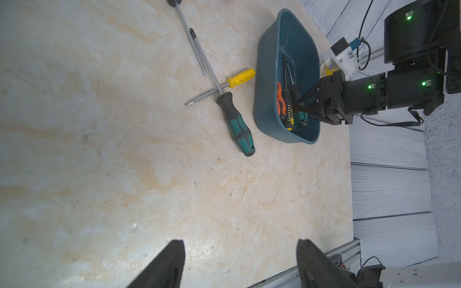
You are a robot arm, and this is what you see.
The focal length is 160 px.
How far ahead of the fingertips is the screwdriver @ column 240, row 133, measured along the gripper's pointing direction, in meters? 0.190 m
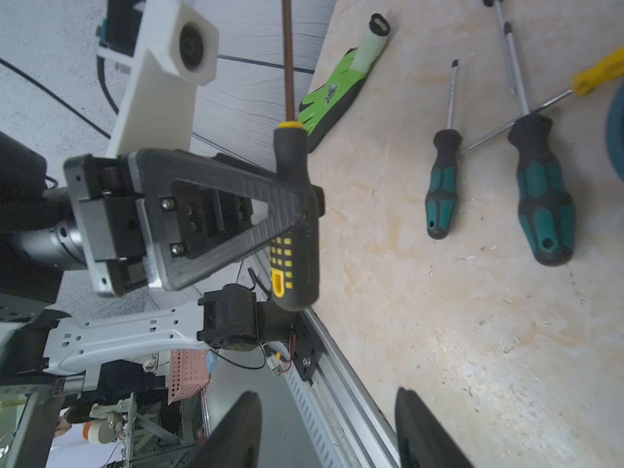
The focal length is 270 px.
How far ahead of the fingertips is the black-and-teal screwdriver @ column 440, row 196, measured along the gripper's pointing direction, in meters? 0.183 m
